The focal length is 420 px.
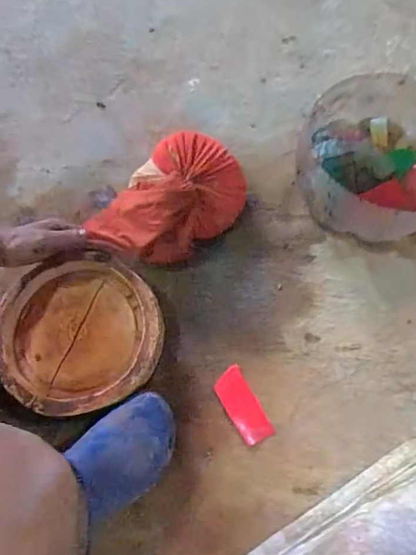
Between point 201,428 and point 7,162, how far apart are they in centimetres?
57.3

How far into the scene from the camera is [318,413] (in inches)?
23.35

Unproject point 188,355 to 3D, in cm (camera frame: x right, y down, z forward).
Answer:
(-2.9, 11.6, 62.1)

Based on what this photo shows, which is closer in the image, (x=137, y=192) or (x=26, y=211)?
(x=137, y=192)

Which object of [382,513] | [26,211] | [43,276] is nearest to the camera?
[382,513]

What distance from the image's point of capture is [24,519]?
0.530ft

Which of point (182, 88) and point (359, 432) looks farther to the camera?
point (182, 88)

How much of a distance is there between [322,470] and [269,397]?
0.120m

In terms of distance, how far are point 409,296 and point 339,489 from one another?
0.302 metres

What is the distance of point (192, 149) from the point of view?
65.4 cm

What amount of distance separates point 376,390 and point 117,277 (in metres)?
0.415

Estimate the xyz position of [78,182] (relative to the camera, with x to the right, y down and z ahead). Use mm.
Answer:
(-227, -165, 753)

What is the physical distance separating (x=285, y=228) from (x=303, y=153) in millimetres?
143

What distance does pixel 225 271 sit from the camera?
669 mm

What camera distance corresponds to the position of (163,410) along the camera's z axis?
1.835 ft

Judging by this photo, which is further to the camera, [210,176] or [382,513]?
[210,176]

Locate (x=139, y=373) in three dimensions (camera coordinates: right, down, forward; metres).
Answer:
(-0.095, 0.133, 0.584)

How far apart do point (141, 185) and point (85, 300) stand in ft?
0.635

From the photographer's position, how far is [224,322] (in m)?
0.644

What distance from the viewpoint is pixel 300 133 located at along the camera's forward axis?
72.9 centimetres

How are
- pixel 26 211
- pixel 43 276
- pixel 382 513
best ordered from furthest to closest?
pixel 26 211, pixel 43 276, pixel 382 513

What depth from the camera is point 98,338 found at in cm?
62.4

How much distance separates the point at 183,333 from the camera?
631 mm
